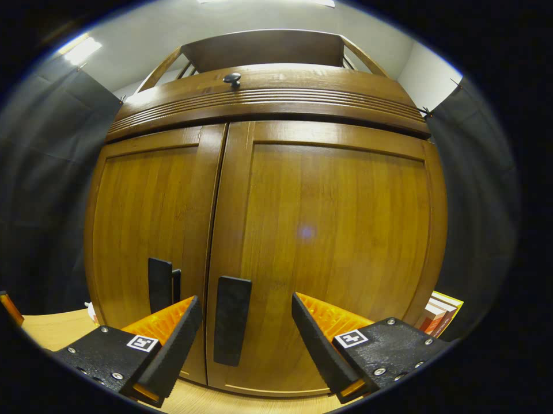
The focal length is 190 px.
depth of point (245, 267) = 19.2 cm
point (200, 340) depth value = 18.2 cm
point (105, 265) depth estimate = 20.1 cm
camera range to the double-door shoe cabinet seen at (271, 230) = 19.4 cm
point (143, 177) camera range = 22.3 cm
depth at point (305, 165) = 19.9 cm
